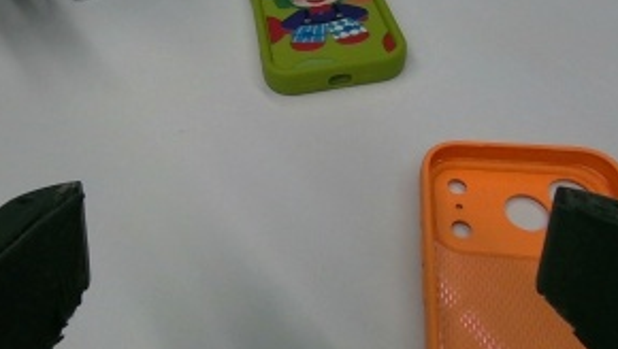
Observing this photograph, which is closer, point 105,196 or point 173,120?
point 105,196

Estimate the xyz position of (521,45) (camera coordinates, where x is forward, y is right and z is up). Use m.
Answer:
(0.256, 0.113, 0.069)

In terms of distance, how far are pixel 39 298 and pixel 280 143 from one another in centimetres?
16.1

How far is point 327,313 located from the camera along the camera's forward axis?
17.1 cm

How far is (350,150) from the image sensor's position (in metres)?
0.218

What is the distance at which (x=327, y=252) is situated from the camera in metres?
0.187

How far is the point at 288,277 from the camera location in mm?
181

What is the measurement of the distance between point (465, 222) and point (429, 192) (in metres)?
0.018

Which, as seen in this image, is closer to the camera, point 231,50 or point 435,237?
point 435,237

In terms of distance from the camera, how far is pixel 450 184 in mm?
203

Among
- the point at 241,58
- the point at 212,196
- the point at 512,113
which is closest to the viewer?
the point at 212,196

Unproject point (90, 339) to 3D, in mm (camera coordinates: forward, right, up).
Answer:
(168, -82, -62)

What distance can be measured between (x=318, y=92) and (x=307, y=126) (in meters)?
0.024

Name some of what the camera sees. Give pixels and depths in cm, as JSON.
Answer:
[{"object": "green clown-printed phone case", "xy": [322, 7], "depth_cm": 26.8}]

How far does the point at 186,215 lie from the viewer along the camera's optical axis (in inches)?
7.85

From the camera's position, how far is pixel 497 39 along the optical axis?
0.852ft

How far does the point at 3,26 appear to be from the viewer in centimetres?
29.7

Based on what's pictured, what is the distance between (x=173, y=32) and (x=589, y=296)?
0.260 m
